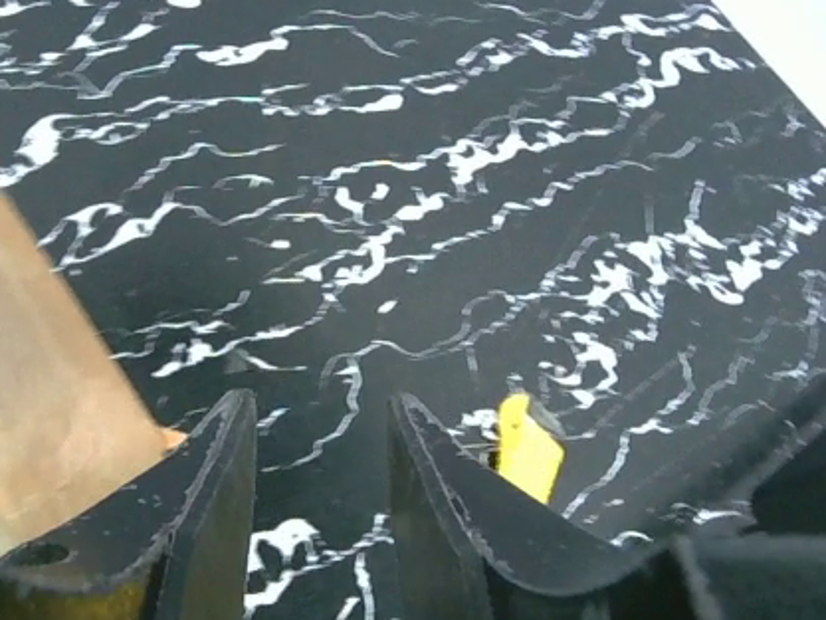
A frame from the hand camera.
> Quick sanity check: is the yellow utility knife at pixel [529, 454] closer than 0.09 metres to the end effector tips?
No
